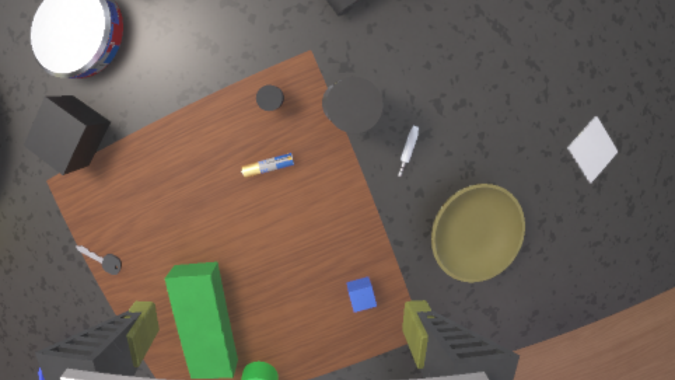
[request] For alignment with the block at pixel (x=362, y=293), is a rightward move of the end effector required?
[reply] Yep.
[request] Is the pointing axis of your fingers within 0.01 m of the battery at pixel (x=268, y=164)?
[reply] Nope.
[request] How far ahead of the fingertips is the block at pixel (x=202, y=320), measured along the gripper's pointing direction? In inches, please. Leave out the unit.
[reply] 7.2
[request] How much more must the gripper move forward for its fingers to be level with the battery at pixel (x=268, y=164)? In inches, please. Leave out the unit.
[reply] 8.1
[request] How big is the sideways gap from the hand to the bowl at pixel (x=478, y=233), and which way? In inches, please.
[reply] right by 6.9
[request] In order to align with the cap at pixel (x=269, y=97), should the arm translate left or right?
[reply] left
